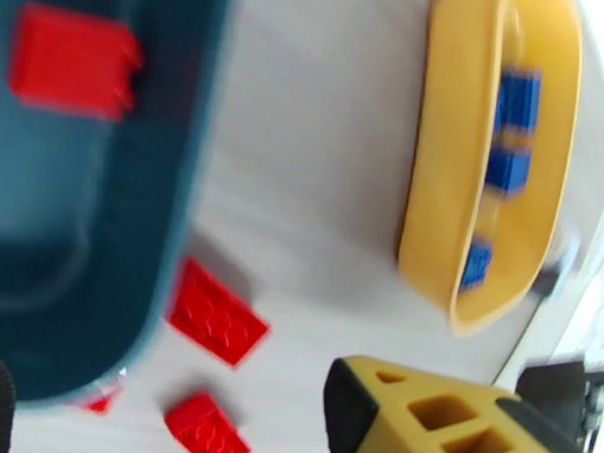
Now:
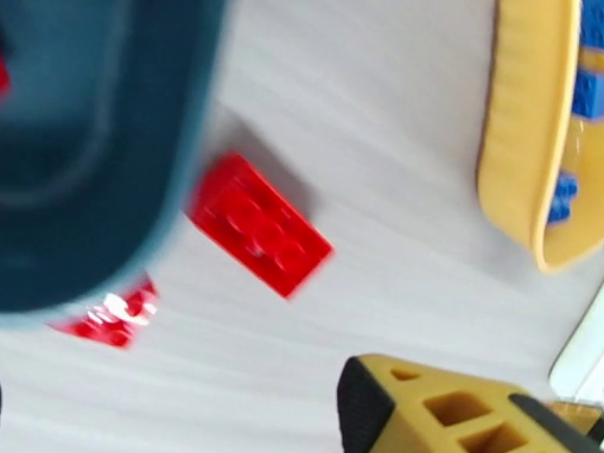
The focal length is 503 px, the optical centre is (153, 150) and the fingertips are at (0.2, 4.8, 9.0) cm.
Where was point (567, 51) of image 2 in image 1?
[483, 141]
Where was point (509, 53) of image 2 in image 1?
[430, 148]
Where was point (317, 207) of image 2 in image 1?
[257, 293]
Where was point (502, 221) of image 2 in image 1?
[421, 290]
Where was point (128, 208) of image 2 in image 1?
[115, 315]
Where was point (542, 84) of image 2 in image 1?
[460, 169]
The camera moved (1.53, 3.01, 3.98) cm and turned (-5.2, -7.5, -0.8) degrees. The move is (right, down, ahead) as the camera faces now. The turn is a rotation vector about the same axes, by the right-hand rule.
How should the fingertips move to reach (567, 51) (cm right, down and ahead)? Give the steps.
Match in image 1: (483, 141)
Lens distortion: too large to triangulate
Depth ~ 16.5 cm
Right of the camera ~ 19.4 cm
Down from the camera ~ -4.6 cm
Offset = (right, down, depth) - fingertips = (19.4, -4.6, 16.5) - (0.2, 4.8, 9.0) = (19.2, -9.4, 7.5) cm
Between the fingers? no
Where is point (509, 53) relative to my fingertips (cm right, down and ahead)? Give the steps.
Match in image 1: (430, 148)
Lens distortion: too large to triangulate
Depth ~ 21.2 cm
Right of the camera ~ 19.2 cm
Down from the camera ~ -5.2 cm
Offset = (right, down, depth) - fingertips = (19.2, -5.2, 21.2) - (0.2, 4.8, 9.0) = (19.0, -10.0, 12.2) cm
Between the fingers? no
